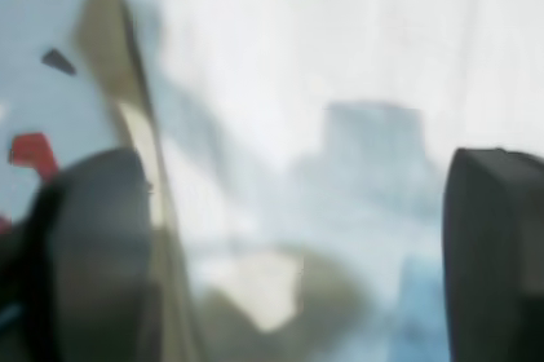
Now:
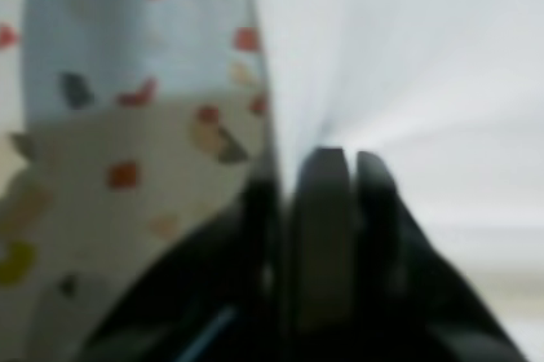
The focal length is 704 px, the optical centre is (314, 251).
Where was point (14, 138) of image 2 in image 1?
out of view
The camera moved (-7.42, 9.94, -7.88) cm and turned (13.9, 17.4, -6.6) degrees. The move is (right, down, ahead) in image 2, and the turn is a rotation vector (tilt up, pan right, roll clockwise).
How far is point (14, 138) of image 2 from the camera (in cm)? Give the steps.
Same point in image 1: out of view, so can't triangulate
Depth by eye ≈ 17.8 cm
